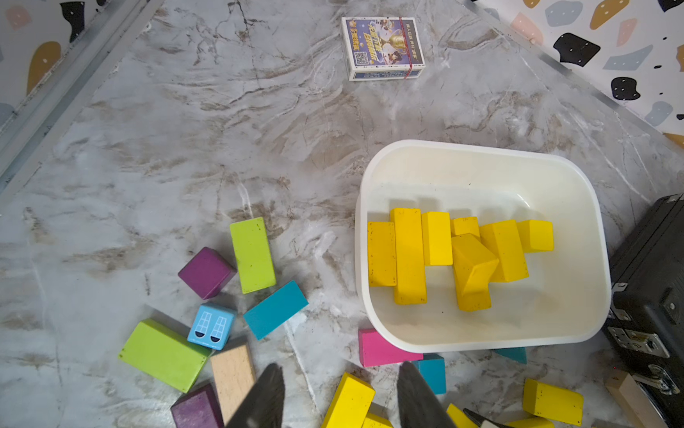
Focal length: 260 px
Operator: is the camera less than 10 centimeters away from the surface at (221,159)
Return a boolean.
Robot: false
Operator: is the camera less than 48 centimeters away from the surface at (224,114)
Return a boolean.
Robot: true
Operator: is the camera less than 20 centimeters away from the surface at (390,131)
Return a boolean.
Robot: false
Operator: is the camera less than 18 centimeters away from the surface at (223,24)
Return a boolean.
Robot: false
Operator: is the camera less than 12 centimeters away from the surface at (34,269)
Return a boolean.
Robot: false
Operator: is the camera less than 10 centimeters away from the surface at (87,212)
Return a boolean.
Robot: false
